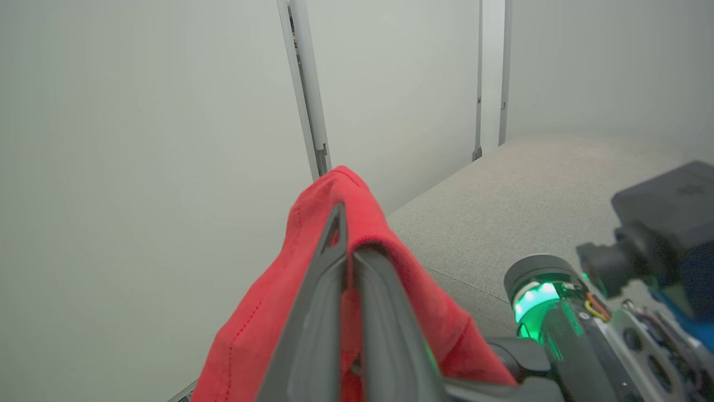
[request] What depth would a depth sensor at the camera report for the surface at (221, 283)? Roughly is fine.
[reply] 25 inches.
[request] Next, the distance between the surface at (426, 61) and the surface at (434, 159). Roughly is fine.
[reply] 16 inches.
[request] Pick the farther one: the surface at (148, 290) or the surface at (631, 35).
[reply] The surface at (631, 35).
